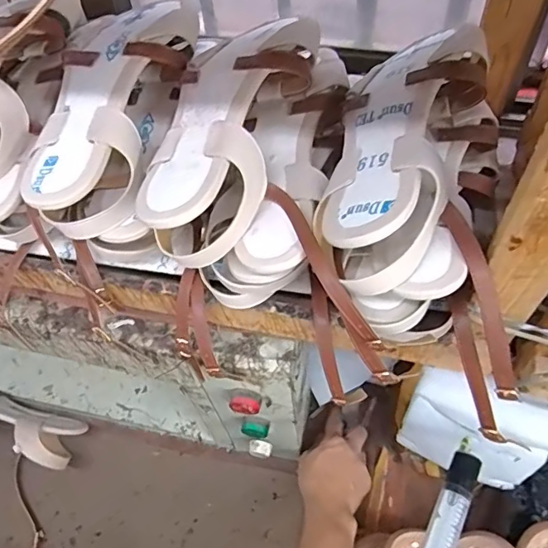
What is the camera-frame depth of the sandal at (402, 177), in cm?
32.0
